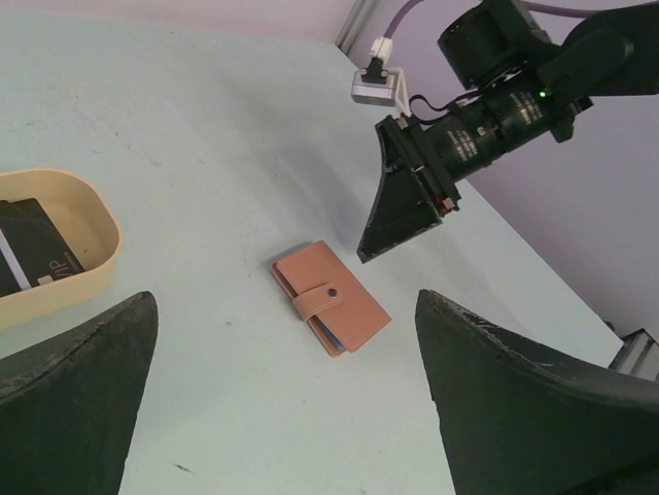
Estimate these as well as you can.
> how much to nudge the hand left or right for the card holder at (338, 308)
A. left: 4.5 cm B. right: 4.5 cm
B. right: 4.5 cm
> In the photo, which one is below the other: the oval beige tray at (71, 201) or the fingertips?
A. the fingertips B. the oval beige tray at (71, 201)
A. the fingertips
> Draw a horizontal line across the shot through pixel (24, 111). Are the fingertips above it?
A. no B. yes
A. no
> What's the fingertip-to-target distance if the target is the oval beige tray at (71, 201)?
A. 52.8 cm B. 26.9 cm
B. 26.9 cm
